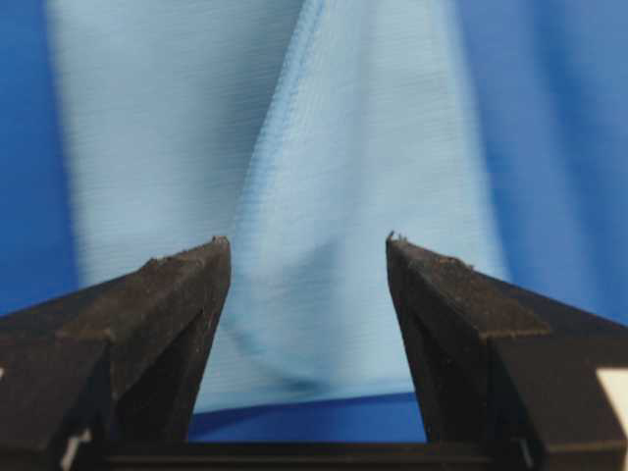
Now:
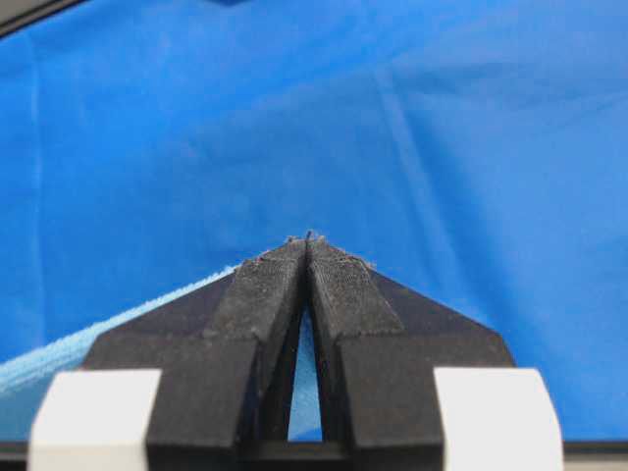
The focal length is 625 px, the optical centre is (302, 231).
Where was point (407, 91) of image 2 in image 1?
out of view
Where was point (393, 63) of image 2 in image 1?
out of view
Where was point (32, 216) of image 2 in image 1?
out of view
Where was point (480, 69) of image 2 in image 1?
out of view
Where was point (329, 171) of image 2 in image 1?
out of view
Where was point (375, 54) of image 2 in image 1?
out of view
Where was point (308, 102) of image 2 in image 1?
out of view
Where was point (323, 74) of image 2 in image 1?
out of view
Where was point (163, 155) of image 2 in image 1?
out of view
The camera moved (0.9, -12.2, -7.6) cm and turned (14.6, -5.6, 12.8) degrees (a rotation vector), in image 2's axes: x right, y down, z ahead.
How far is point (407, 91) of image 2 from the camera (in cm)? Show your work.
In image 1: out of view, so can't triangulate
Depth ≈ 35.0 cm
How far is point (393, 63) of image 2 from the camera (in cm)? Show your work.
In image 1: out of view, so can't triangulate
Depth ≈ 35.9 cm
